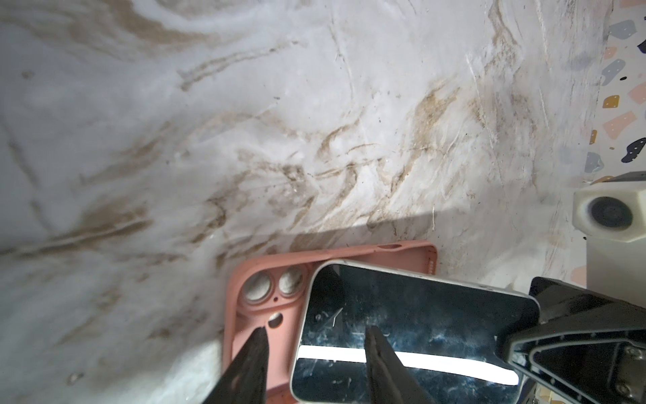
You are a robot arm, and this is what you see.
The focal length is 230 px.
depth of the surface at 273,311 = 11.2 centimeters
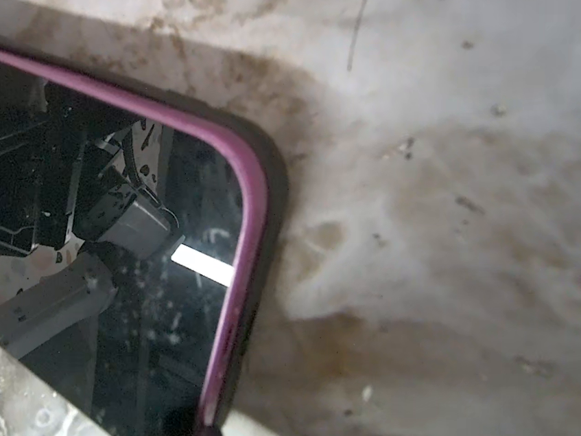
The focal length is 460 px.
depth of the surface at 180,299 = 9.0 centimeters
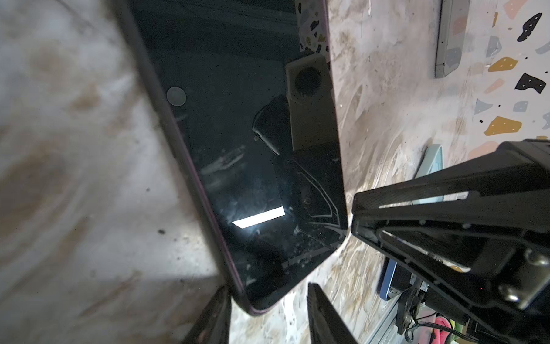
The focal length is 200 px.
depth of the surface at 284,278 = 10.2 centimeters
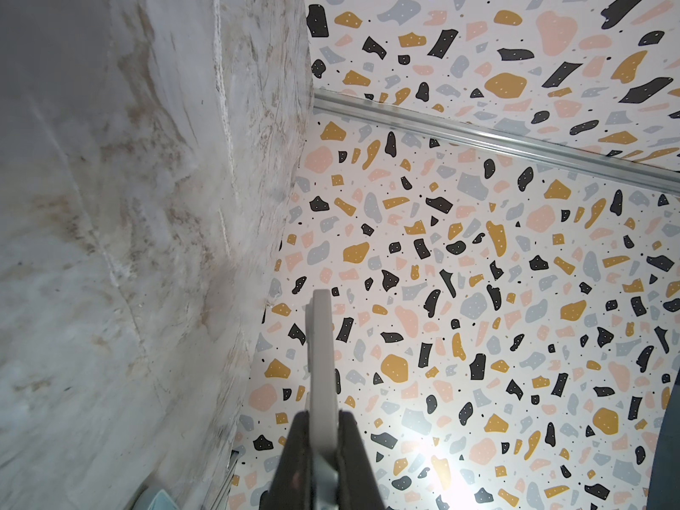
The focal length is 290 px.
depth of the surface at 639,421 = 67.4 centimeters
